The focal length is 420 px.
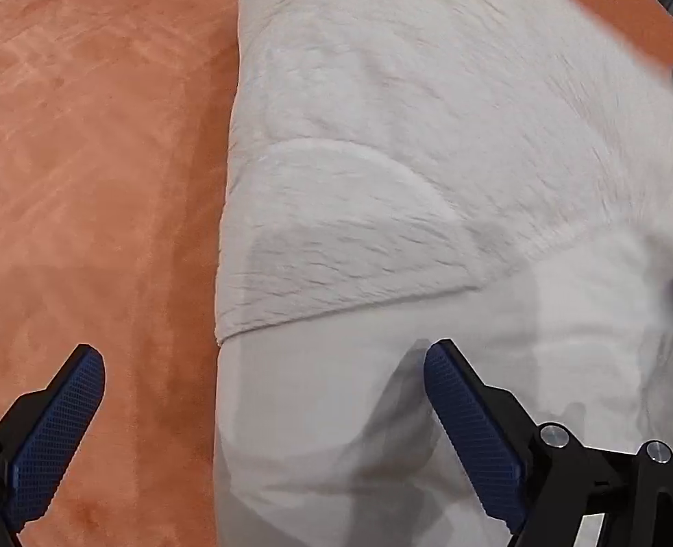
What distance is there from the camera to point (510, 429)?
0.272 feet

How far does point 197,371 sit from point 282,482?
107mm

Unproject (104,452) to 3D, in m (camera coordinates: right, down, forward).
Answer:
(-0.109, 0.091, 0.173)

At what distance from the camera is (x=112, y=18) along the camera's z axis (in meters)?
0.323

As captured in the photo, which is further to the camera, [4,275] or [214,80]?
[214,80]

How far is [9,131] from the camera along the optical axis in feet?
0.809

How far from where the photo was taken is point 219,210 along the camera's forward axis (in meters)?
0.243

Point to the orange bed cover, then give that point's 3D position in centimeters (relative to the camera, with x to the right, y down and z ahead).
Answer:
(1,157), at (-24.7, -8.4, 23.5)

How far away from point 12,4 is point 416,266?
1.848ft

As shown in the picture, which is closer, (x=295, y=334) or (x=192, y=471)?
(x=295, y=334)

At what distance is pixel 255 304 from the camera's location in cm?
12.5

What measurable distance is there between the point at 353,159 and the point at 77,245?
0.582ft

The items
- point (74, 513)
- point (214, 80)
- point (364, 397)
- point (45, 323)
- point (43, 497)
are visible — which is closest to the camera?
point (43, 497)

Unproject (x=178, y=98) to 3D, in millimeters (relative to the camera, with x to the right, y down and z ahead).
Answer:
(-115, -130, 281)

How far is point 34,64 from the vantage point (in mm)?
283

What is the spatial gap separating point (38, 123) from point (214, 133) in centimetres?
14.7

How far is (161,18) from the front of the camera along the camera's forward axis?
32.8cm

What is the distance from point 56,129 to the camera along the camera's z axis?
0.833 feet
